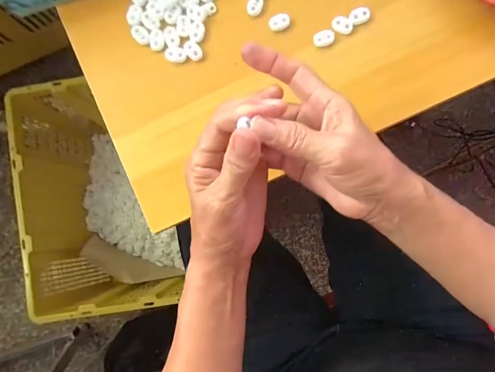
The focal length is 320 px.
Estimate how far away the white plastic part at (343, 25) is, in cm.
34.7
